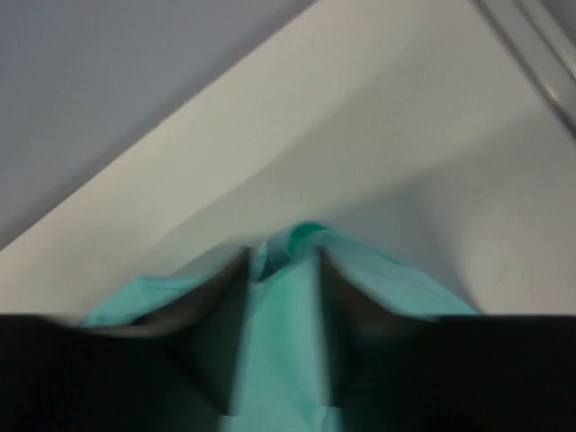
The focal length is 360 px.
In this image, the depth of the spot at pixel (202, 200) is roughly 0.451 m.
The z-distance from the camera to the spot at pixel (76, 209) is 0.505 m.
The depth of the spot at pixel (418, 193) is 0.383 m.
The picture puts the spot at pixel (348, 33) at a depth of 0.405 m.
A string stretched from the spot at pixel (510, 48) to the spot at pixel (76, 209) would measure 0.581 m.
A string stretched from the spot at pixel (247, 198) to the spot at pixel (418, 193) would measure 0.198 m.
